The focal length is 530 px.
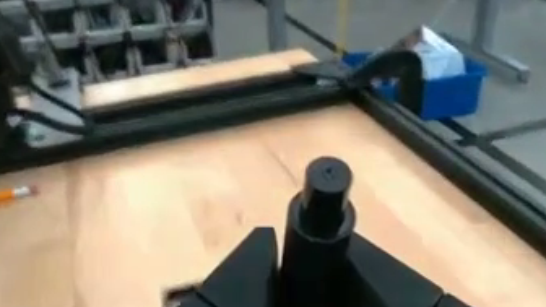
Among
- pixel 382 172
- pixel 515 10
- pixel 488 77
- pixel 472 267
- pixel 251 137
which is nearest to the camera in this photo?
pixel 472 267

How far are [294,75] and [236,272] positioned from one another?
52.4 cm

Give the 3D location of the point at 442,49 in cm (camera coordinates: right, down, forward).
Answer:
(71.9, -44.2, 227.8)

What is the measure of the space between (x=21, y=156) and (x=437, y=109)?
2.047 m

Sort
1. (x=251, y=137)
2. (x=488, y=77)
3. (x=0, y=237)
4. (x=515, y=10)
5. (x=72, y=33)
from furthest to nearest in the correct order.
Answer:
(x=515, y=10), (x=488, y=77), (x=72, y=33), (x=251, y=137), (x=0, y=237)

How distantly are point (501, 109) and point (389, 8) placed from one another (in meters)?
1.477

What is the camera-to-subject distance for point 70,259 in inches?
14.46

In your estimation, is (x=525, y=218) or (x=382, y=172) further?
(x=382, y=172)

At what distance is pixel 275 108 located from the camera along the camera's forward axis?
21.44 inches

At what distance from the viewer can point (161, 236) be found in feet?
1.266

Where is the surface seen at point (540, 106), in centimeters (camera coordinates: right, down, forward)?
(117.3, -20.6, 236.8)

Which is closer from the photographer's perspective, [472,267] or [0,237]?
[472,267]

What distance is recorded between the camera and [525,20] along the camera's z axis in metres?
3.396

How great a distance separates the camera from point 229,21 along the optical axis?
345.4 cm

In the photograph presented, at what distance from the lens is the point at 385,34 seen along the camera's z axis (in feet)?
10.293

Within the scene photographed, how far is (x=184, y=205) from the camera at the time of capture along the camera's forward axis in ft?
1.378

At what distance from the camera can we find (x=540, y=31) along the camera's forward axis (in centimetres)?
320.4

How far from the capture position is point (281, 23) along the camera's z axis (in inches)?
99.19

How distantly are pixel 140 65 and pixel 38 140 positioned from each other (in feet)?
5.377

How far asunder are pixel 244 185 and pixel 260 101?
13.3 centimetres

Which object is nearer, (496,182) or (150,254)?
(150,254)

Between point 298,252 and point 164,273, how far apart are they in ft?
0.930

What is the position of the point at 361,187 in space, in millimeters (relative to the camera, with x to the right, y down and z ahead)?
(71, 28, 431)
